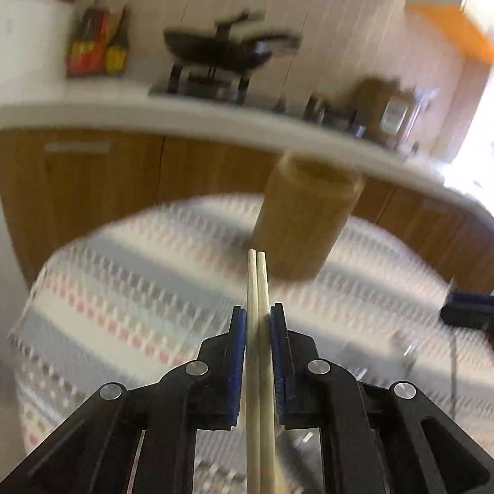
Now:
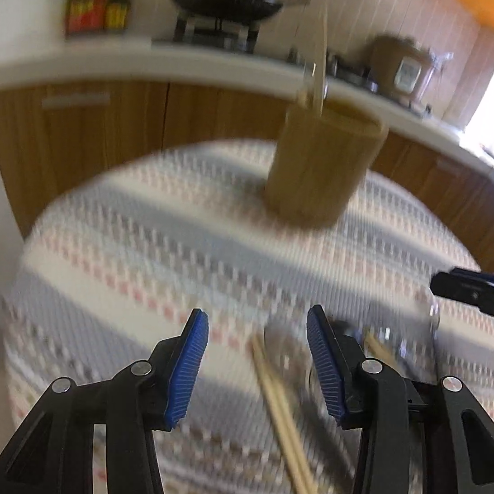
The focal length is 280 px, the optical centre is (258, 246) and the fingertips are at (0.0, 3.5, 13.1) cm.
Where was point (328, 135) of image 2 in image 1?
[307, 194]
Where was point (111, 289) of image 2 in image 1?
[113, 335]
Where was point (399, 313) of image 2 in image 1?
[376, 354]
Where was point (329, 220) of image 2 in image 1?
[311, 271]
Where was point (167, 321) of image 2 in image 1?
[163, 364]
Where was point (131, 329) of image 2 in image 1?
[132, 370]
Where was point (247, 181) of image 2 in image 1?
[236, 235]
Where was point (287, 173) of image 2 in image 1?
[271, 228]
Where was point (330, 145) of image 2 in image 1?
[309, 202]
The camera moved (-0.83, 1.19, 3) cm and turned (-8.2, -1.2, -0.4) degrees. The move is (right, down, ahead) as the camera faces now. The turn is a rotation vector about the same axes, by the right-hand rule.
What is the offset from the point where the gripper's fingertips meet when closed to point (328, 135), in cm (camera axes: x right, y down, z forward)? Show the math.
Same point in image 1: (307, 194)
Lens distortion: too large to triangulate
Estimated depth ≈ 21.4 cm
Right of the camera ≈ 5.8 cm
Down from the camera ≈ -9.2 cm
Offset = (right, down, depth) − fingertips = (5.8, -9.2, 21.4) − (0.0, 3.5, 13.1) = (5.8, -12.7, 8.3) cm
Between the fingers? no
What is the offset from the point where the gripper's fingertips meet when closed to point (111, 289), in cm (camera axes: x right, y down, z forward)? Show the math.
Same point in image 1: (113, 335)
Lens distortion: too large to triangulate
Estimated depth ≈ 18.6 cm
Right of the camera ≈ -11.0 cm
Down from the camera ≈ 3.2 cm
Offset = (right, down, depth) − fingertips = (-11.0, 3.2, 18.6) − (0.0, 3.5, 13.1) = (-11.0, -0.3, 5.5) cm
Between the fingers? no
